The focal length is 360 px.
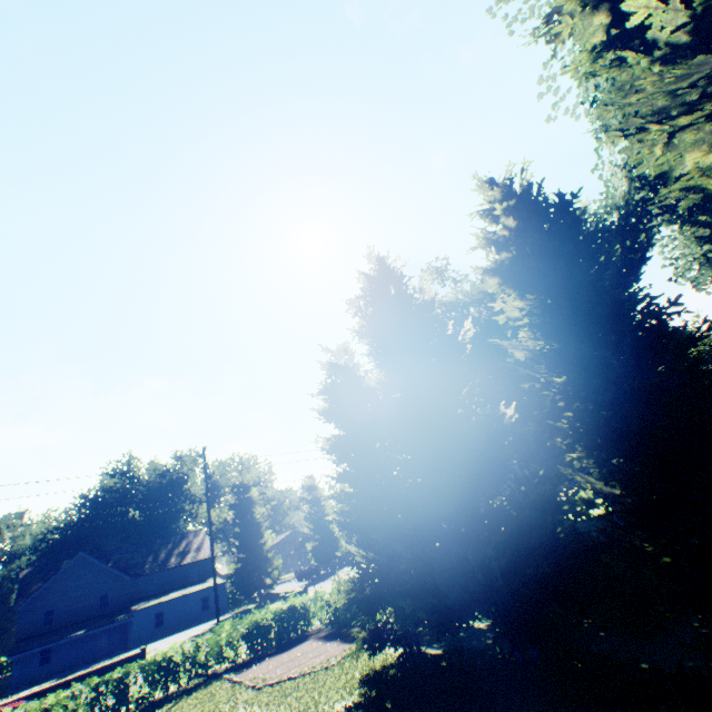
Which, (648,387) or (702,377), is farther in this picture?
(702,377)

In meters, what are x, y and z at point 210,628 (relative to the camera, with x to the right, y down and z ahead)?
(-14.30, 26.79, 35.06)

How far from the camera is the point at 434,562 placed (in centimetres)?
869

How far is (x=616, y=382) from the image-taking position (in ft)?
23.6

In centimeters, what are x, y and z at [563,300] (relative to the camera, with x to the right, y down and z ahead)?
(450, -119, 772)

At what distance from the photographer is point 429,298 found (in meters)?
13.4

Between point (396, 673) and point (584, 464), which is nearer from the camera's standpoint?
point (584, 464)

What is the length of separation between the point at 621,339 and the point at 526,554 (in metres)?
5.86

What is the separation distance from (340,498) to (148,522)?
56780 mm

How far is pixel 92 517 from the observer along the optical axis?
57.0 metres

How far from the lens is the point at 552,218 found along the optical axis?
29.3ft

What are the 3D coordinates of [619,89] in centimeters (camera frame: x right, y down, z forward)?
(620, -627, 838)

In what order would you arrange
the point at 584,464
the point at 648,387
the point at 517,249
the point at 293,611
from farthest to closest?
the point at 293,611, the point at 517,249, the point at 584,464, the point at 648,387

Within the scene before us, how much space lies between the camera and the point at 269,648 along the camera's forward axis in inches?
747

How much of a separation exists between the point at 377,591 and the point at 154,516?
195ft

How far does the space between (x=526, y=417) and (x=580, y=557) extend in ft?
71.2

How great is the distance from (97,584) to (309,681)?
4502 cm

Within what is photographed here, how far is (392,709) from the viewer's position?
359 inches

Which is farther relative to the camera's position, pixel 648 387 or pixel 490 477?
pixel 490 477

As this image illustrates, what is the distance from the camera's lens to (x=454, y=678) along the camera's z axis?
9875 millimetres

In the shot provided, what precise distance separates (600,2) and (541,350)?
7.57 meters

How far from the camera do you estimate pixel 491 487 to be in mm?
10961

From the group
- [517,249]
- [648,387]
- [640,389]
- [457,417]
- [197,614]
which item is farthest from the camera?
[197,614]
